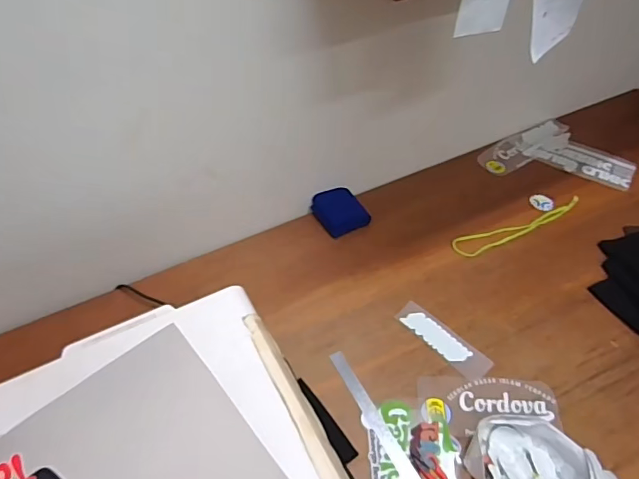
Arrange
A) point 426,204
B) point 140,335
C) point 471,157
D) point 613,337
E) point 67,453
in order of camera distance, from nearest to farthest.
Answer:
point 67,453 → point 140,335 → point 613,337 → point 426,204 → point 471,157

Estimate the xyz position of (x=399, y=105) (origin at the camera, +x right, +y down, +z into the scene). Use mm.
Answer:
(203, -341, 1203)

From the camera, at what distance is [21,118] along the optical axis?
76.5cm

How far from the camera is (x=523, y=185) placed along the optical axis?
123.9 centimetres

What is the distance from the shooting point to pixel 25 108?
0.764 m

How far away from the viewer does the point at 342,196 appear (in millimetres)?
1168

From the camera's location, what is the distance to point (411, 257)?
105.2cm

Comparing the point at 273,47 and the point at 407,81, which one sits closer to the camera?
the point at 273,47

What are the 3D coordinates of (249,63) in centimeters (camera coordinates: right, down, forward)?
(-14.4, -35.9, 96.8)

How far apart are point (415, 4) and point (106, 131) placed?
719 mm

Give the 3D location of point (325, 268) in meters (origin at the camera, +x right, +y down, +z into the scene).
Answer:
(0.014, 0.068, 1.062)

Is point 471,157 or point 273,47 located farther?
point 471,157

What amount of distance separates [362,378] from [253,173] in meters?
0.520

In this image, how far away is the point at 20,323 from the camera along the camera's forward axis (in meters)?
0.889

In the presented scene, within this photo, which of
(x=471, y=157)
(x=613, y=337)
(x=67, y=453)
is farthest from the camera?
(x=471, y=157)

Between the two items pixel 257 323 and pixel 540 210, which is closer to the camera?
pixel 257 323

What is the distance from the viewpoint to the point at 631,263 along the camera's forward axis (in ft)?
3.300

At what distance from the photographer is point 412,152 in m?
1.282

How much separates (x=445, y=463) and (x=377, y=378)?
0.183 metres

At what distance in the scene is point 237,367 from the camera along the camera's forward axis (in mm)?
687

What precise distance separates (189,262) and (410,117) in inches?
26.51

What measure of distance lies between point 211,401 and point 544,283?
0.934 meters

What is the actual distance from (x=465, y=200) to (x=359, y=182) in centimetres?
27.4
